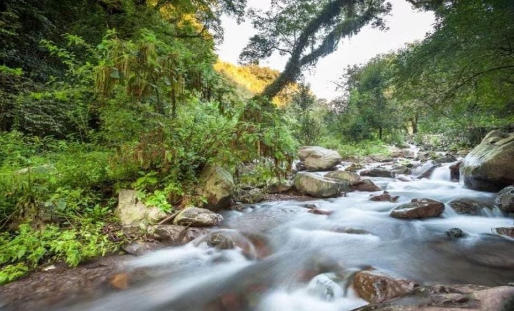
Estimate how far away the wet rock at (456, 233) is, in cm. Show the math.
Opposite edges: (445, 233), (464, 233)
Physical size: about 29.7 cm
Apparent size = 464 - 445 = 19 px
Focal length: about 260 px
Depth = focal length * physical size / apparent size = 260 * 29.7 / 19 = 406.4 cm
